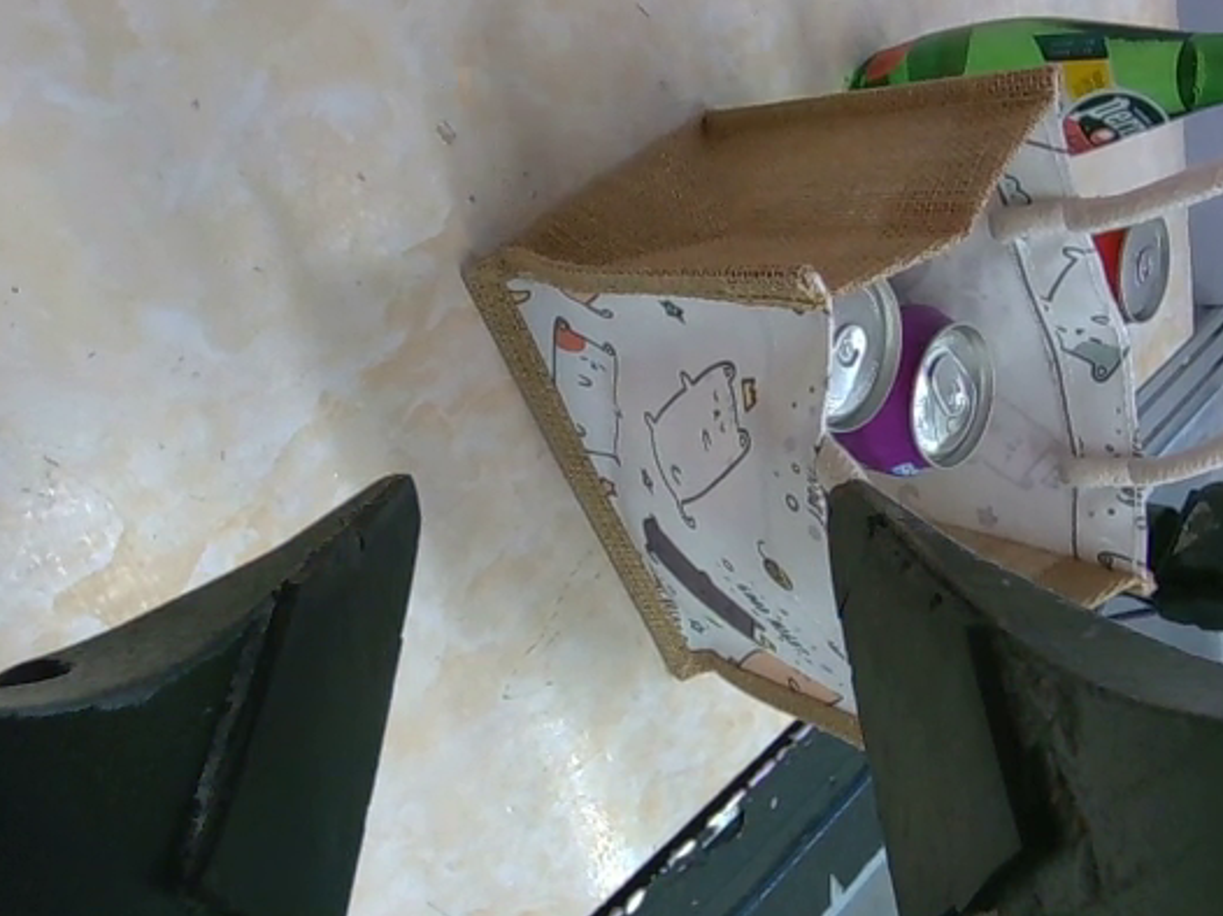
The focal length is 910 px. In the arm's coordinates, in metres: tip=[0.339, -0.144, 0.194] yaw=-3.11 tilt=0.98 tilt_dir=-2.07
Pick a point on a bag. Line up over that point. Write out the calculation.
Bag: at (656, 315)
Going straight down, the gripper lands at: (299, 415)
Error right in the picture ≈ 0.079 m
Error up in the picture ≈ 0.032 m
Picture right, in the arm's axes = (cos(yaw), sin(yaw)) = (cos(-3.11), sin(-3.11)) = (-1.000, -0.032)
Picture up, in the arm's axes = (-sin(yaw), cos(yaw)) = (0.032, -1.000)
Move = error right × picture right + error up × picture up = 0.079 × (-1.000, -0.032) + 0.032 × (0.032, -1.000) = (-0.078, -0.035) m
Goal = tip + move = (0.339, -0.144) + (-0.078, -0.035) = (0.261, -0.179) m
Length of the move = √((-0.078)² + (-0.035)²) = 0.085 m
Lined up before the move (within 0.02 m)? 0.085 ≥ 0.02, so no
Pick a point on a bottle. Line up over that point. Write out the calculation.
Bottle: at (1131, 77)
Going straight down, the gripper lands at: (299, 415)
Error right in the picture ≈ 0.291 m
Error up in the picture ≈ 0.125 m
Picture right, in the arm's axes = (cos(yaw), sin(yaw)) = (cos(-3.11), sin(-3.11)) = (-1.000, -0.032)
Picture up, in the arm's axes = (-sin(yaw), cos(yaw)) = (0.032, -1.000)
Move = error right × picture right + error up × picture up = 0.291 × (-1.000, -0.032) + 0.125 × (0.032, -1.000) = (-0.287, -0.134) m
Goal = tip + move = (0.339, -0.144) + (-0.287, -0.134) = (0.052, -0.278) m
Length of the move = √((-0.287)² + (-0.134)²) = 0.317 m
Lined up before the move (within 0.02 m)? 0.317 ≥ 0.02, so no
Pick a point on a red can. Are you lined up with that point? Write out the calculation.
Red can: at (1135, 252)
Going straight down, the gripper lands at: (299, 415)
Error right in the picture ≈ 0.353 m
Error up in the picture ≈ 0.060 m
Picture right, in the arm's axes = (cos(yaw), sin(yaw)) = (cos(-3.11), sin(-3.11)) = (-1.000, -0.032)
Picture up, in the arm's axes = (-sin(yaw), cos(yaw)) = (0.032, -1.000)
Move = error right × picture right + error up × picture up = 0.353 × (-1.000, -0.032) + 0.060 × (0.032, -1.000) = (-0.351, -0.071) m
Goal = tip + move = (0.339, -0.144) + (-0.351, -0.071) = (-0.012, -0.215) m
Length of the move = √((-0.351)² + (-0.071)²) = 0.358 m
Lined up (within 0.02 m)? 0.358 ≥ 0.02, so no
